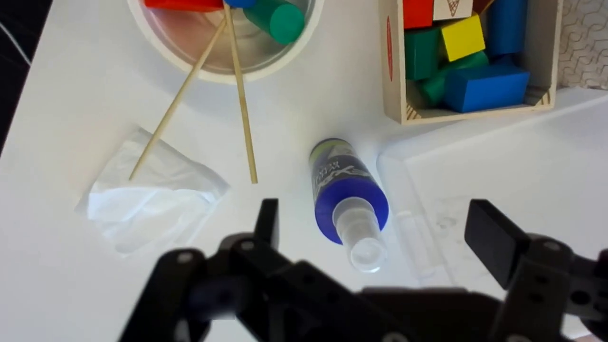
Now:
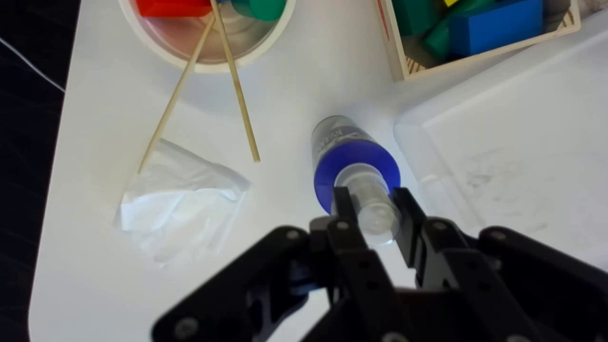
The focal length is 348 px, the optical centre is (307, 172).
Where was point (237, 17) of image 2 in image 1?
[244, 21]
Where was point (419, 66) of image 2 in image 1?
[416, 114]
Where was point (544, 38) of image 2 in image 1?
[525, 110]
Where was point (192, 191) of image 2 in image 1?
[170, 189]
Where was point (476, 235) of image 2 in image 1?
[437, 273]
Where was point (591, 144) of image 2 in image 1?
[536, 199]
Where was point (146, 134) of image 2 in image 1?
[125, 121]
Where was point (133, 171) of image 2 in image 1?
[105, 156]
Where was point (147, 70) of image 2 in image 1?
[137, 55]
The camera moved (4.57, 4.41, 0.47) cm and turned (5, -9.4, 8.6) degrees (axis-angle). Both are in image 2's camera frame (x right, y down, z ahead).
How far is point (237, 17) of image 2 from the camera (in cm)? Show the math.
Match in image 1: (244, 21)
Lens distortion: small
With the camera's turn undone = (244, 21) rotated by (-5, 9.4, -8.6) degrees = (284, 65)
Disparity in y = 65 - 17 = 48 px
Pixels from centre = 65 - 172 = -107 px
Depth = (focal length * move down - pixels from centre * move ahead) / disparity = (348 * 4.41 - (-107) * 0.47) / 48 = (1534.68 - (-50.29)) / 48 = 1584.97 / 48 = 33.0 cm
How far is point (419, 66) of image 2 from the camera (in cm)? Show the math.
Match in image 1: (416, 114)
Lens distortion: small
With the camera's turn undone = (416, 114) rotated by (-5, 9.4, -8.6) degrees = (472, 121)
Disparity in y = 121 - 66 = 55 px
Pixels from centre = 121 - 172 = -51 px
Depth = (focal length * move down - pixels from centre * move ahead) / disparity = (348 * 4.41 - (-51) * 0.47) / 55 = (1534.68 - (-23.97)) / 55 = 1558.65 / 55 = 28.3 cm
